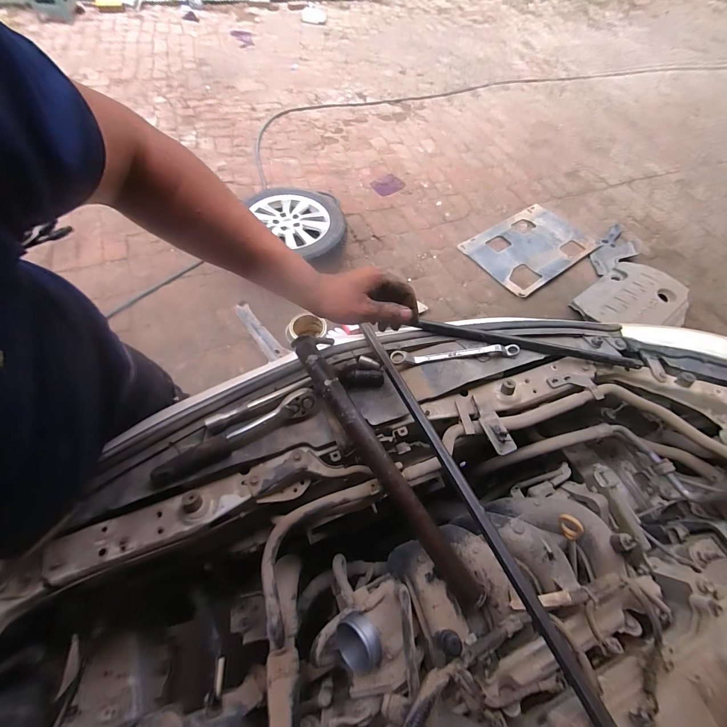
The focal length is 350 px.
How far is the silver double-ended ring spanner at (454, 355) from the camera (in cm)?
60.7
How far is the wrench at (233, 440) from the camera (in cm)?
49.9
